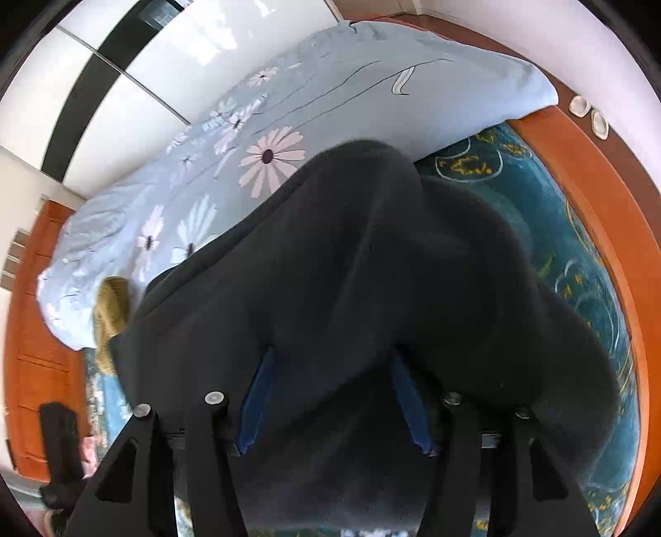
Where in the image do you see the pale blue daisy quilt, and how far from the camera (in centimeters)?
[288, 123], 38.9 centimeters

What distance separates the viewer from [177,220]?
1.499ft

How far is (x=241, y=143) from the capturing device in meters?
0.446

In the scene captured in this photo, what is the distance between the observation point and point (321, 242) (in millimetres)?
134

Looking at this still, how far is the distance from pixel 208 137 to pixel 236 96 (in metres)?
0.218

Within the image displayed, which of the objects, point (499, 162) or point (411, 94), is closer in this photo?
point (499, 162)

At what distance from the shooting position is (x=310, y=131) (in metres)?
0.350

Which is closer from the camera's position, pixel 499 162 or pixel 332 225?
pixel 332 225

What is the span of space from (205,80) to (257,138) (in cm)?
99.1

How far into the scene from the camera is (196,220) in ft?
1.383

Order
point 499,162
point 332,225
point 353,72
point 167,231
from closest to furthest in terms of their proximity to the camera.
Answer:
1. point 332,225
2. point 499,162
3. point 353,72
4. point 167,231

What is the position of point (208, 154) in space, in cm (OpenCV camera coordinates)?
(-29.8, -31.3, 51.8)

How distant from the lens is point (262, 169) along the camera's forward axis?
14.59 inches

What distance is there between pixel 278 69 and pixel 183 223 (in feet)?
1.919

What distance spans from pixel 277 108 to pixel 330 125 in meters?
0.204

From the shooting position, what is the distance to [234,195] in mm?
386

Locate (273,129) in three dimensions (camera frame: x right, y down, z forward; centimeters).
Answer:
(-10.3, -28.3, 40.5)

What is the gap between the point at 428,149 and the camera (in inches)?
10.61
